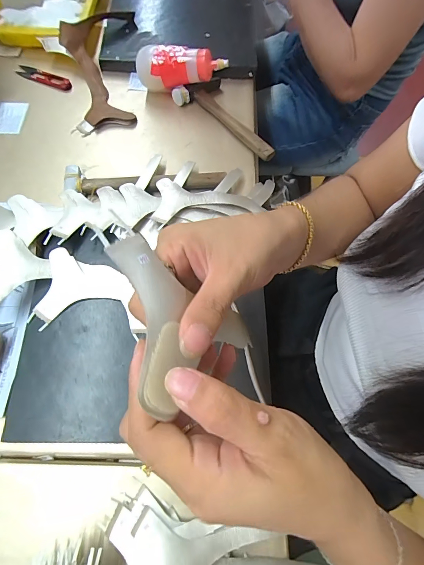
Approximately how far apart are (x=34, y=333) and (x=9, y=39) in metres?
0.582

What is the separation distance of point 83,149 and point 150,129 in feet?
0.395

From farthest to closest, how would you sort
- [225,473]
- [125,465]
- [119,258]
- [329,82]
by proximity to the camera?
[329,82]
[125,465]
[119,258]
[225,473]

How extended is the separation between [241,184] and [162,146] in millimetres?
149

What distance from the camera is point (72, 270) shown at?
0.400m

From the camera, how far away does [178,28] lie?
603 mm

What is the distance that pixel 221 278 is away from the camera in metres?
0.173

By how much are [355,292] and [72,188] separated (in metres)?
0.423

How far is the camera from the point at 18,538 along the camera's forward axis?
0.317 m

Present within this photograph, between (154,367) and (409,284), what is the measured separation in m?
0.173

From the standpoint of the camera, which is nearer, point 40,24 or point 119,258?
point 119,258

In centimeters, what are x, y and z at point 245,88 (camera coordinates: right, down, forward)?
(6.5, -37.8, 59.4)

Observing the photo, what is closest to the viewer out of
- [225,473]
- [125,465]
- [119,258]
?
[225,473]

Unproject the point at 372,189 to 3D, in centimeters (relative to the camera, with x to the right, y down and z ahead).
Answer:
(15.7, -9.1, 29.7)

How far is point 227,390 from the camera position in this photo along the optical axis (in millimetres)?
132

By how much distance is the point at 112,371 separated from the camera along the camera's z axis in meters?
0.367

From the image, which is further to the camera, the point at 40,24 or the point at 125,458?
the point at 40,24

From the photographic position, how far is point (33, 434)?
0.339m

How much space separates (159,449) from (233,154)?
0.490m

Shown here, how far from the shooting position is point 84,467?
0.349 metres

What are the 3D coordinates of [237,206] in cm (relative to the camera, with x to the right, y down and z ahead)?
(3.7, -11.1, 44.6)

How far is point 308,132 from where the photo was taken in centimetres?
68.0
